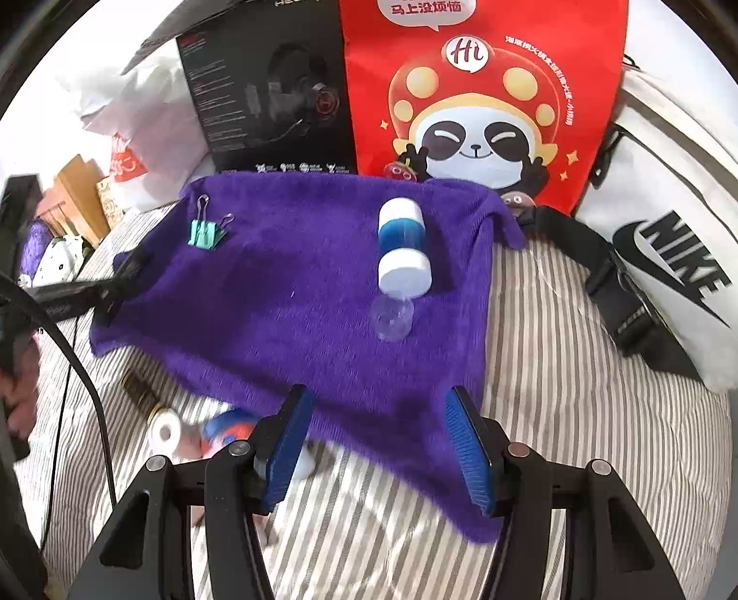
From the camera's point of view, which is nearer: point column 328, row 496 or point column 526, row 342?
point column 328, row 496

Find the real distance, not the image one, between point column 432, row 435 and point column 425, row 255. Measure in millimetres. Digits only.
116

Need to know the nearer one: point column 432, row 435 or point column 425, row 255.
point column 432, row 435

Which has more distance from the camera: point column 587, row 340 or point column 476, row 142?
point column 476, row 142

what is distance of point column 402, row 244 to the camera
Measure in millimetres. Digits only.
196

